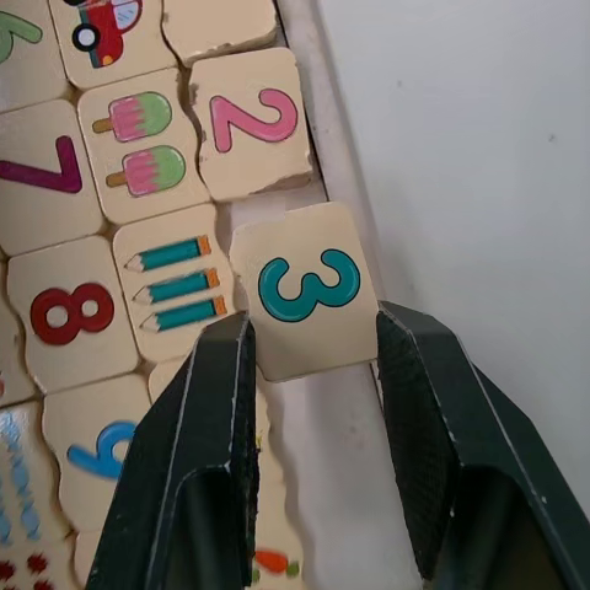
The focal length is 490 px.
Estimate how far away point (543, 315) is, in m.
0.129
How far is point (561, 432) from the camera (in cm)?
12.9
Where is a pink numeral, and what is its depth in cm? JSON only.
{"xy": [229, 116], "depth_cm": 12.3}
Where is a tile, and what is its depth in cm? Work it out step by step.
Location: (28, 153)
Edge pixels: (18, 111), (51, 243)
Apparent size = √((51 - 18)² + (243 - 111)²) = 136 px
Physical size ≈ 3.5 cm
Depth = focal length × physical size / apparent size = 490 × 3.5 / 136 = 12.6 cm
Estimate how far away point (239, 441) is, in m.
0.066
